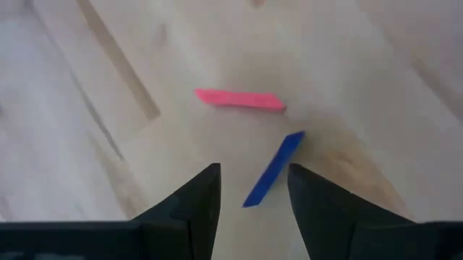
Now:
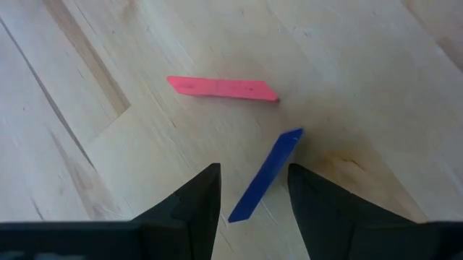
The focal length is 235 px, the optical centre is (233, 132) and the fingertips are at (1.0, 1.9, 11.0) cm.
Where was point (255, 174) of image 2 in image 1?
[265, 168]
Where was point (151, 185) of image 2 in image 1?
[176, 179]
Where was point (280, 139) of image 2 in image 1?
[285, 140]
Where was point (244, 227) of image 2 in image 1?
[256, 210]
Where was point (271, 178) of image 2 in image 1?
[277, 173]
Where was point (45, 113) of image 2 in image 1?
[86, 119]
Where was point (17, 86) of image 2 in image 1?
[64, 96]
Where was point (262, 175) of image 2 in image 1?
[270, 170]
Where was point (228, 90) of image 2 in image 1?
[245, 100]
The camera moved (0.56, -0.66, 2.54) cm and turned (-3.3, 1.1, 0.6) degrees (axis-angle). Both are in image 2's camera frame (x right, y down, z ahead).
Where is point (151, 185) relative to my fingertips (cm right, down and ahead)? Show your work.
Match in image 1: (176, 179)
Lens distortion: small
With the camera's turn undone = (176, 179) rotated by (3.3, -1.1, -0.6) degrees = (172, 166)
Parallax in x = 172 - 151 = 21 px
Pixels from centre = 172 - 233 = -61 px
Depth = (focal length * move right - pixels from centre * move ahead) / parallax = (235 * 0.56 - (-61) * 2.54) / 21 = (131.6 - (-154.94)) / 21 = 286.54 / 21 = 13.6 cm
Right of the camera = (x - centre x) * depth / focal length = (151 - 233) * 13.6 / 235 = -4.7 cm
Down from the camera = (y - centre y) * depth / focal length = (185 - 132) * 13.6 / 235 = 3.1 cm
Offset = (right, down, depth) - fingertips = (-4.7, 3.1, 13.6) - (1.0, 1.9, 11.0) = (-5.7, 1.2, 2.6) cm
Would closing now pinch that exact spot? no
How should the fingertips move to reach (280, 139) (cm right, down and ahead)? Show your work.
Match in image 1: (285, 140)
Lens distortion: small
With the camera's turn undone = (285, 140) rotated by (3.3, -1.1, -0.6) degrees = (280, 126)
Parallax in y = 126 - 139 = -13 px
Pixels from centre = 126 - 132 = -6 px
Depth = (focal length * move down - pixels from centre * move ahead) / parallax = (235 * (-0.66) - (-6) * 2.54) / (-13) = (-155.1 - (-15.24)) / (-13) = -139.86 / (-13) = 10.8 cm
Right of the camera = (x - centre x) * depth / focal length = (280 - 233) * 10.8 / 235 = 2.2 cm
Down from the camera = (y - centre y) * depth / focal length = (139 - 132) * 10.8 / 235 = 0.3 cm
Offset = (right, down, depth) - fingertips = (2.2, 0.3, 10.8) - (1.0, 1.9, 11.0) = (1.2, -1.6, -0.2) cm
Would closing now pinch that exact spot? maybe
